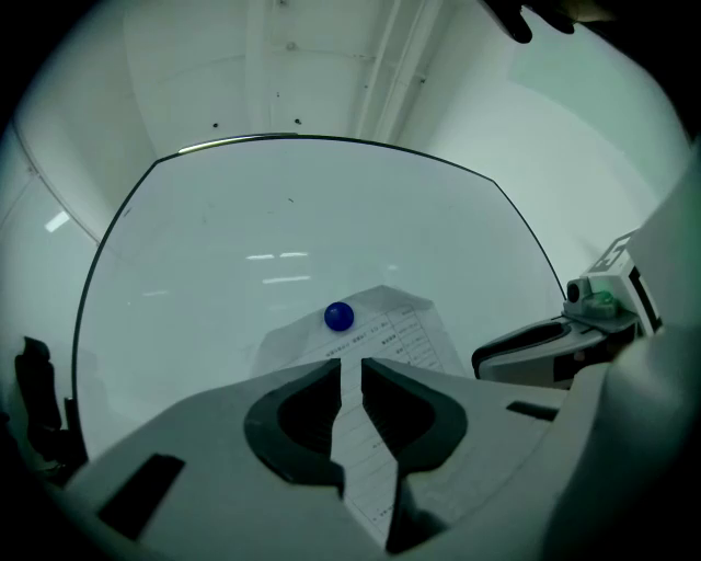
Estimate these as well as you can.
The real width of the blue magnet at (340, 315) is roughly 27 millimeters.
